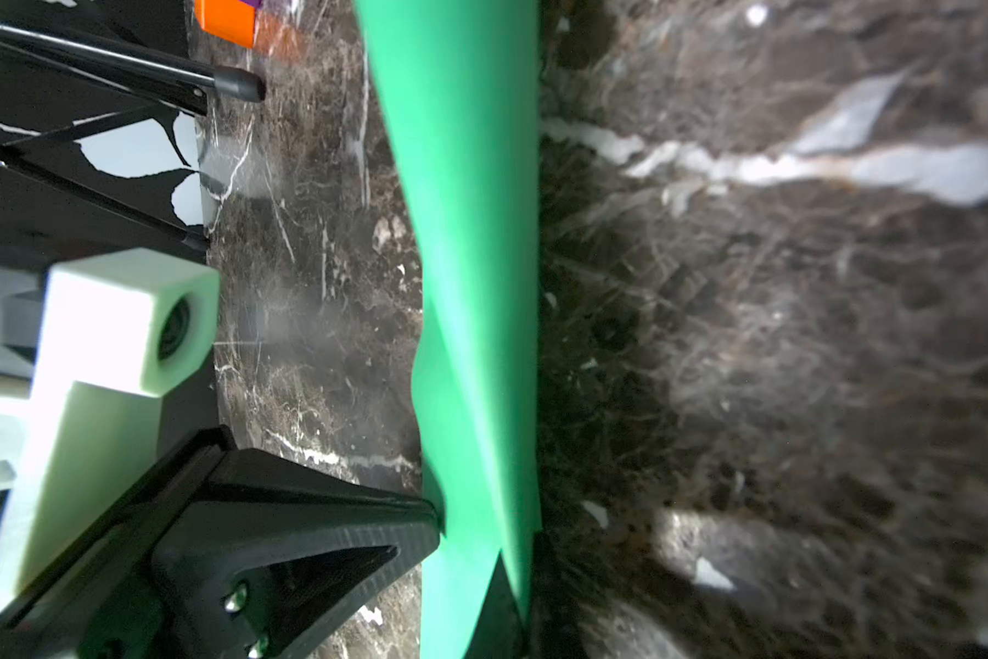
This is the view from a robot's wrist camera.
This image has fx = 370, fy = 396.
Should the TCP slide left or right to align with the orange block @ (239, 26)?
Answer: Left.
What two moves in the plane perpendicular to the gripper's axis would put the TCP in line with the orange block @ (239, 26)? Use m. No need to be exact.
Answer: 0.20 m left and 0.15 m up.
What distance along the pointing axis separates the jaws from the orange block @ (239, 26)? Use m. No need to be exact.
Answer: 0.26 m.
